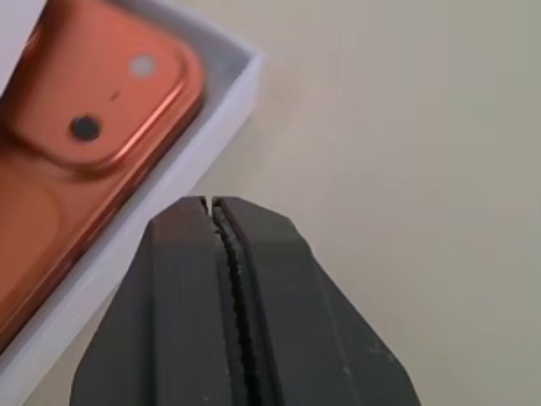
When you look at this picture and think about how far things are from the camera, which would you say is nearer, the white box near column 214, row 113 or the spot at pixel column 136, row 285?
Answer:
The spot at pixel column 136, row 285, it seems.
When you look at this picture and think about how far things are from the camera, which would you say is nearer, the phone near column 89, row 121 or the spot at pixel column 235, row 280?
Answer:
The spot at pixel column 235, row 280, it seems.
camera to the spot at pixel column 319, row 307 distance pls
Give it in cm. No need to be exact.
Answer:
Maybe 7 centimeters.
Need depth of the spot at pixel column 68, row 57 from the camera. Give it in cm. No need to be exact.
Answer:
The spot at pixel column 68, row 57 sits about 15 centimeters away.
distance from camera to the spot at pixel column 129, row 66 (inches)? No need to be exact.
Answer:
Maybe 6 inches.
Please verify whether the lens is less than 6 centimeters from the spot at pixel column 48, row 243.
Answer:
No
